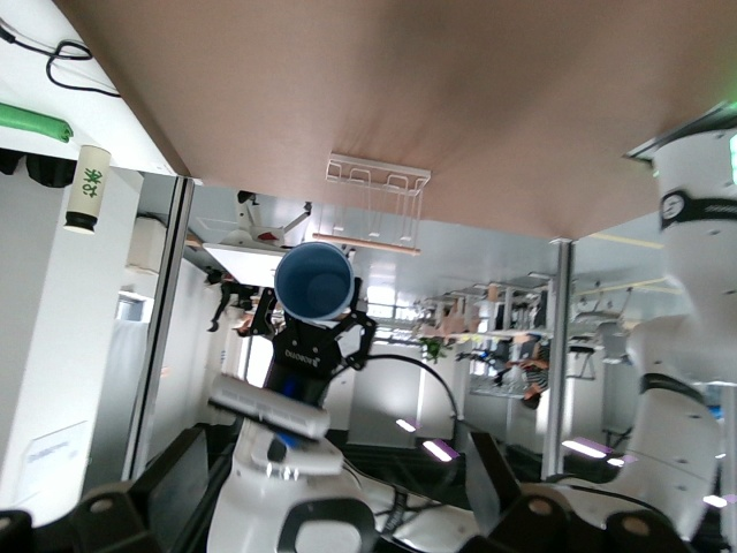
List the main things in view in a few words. Robot arms, cup, white wire rack, brown tabletop, labelled cylinder, black cable
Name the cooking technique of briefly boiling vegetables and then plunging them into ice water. Blanching
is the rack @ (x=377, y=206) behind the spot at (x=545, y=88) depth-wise Yes.
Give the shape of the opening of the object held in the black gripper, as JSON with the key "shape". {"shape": "round"}
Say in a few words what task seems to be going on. A robot arm handling a cup, perhaps to place it on a rack
